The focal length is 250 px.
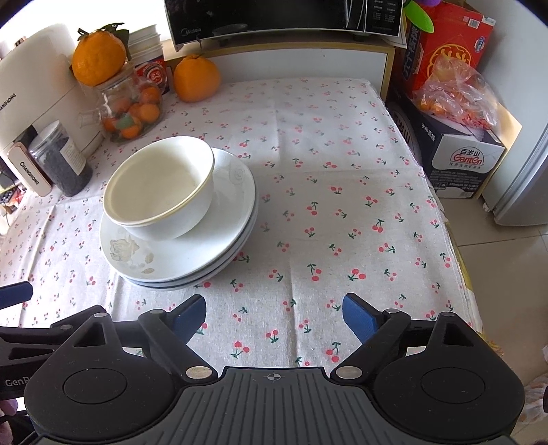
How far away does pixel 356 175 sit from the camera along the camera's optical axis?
0.299 meters

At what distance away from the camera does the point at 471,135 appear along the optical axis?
472mm

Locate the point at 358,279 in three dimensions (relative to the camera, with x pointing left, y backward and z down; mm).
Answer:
(-79, -232, 41)

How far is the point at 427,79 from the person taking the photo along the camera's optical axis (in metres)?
0.509

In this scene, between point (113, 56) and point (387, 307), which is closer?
point (387, 307)

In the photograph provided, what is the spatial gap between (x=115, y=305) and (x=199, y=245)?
123 mm

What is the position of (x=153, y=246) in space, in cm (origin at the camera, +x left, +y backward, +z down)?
(11.9, -23.3, 1.1)

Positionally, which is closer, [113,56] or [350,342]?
[350,342]

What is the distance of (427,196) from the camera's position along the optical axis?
275mm

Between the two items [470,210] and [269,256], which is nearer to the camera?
[269,256]

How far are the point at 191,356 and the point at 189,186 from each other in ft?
0.690

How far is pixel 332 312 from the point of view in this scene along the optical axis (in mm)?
217

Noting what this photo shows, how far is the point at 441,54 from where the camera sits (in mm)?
427

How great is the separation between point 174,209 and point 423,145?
0.633 m

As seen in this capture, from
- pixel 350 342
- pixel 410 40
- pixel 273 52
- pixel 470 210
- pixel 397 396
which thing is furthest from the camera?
pixel 470 210

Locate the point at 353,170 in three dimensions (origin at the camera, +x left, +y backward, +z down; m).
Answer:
(-0.098, -0.298, -0.081)

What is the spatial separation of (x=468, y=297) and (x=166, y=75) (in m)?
0.615

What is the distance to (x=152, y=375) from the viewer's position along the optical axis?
0.051 meters

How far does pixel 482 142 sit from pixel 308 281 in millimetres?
619

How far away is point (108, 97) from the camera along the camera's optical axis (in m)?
0.315

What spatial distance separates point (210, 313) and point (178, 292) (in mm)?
40

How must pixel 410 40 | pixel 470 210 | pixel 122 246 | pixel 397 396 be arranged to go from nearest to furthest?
pixel 397 396 → pixel 122 246 → pixel 410 40 → pixel 470 210

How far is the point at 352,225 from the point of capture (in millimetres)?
266
